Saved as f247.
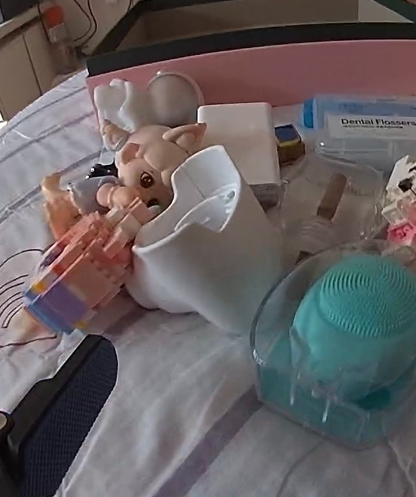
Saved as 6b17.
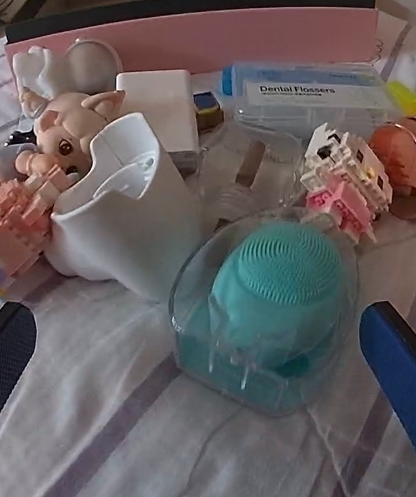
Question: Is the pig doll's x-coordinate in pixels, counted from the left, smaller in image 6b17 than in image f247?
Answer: yes

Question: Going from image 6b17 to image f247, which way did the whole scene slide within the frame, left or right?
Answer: right

